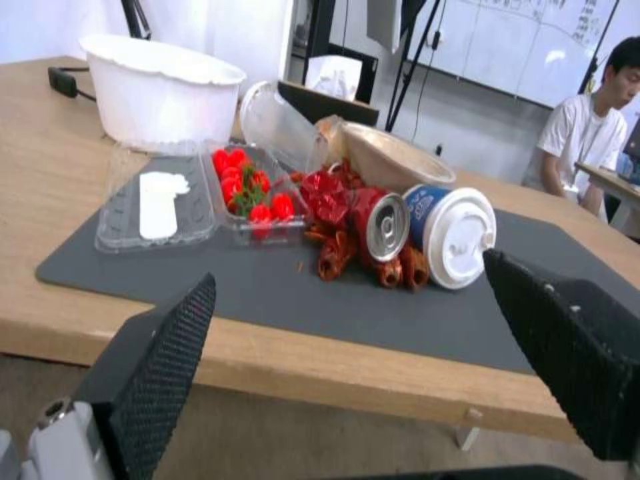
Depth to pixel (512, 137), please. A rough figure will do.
293 cm.
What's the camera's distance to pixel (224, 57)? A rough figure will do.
70 cm.
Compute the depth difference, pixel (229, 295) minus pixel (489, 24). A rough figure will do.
-204 cm.
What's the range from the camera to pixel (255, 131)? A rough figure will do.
51 cm.
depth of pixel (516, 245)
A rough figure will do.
50 cm.
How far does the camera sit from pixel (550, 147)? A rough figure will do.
176 cm.
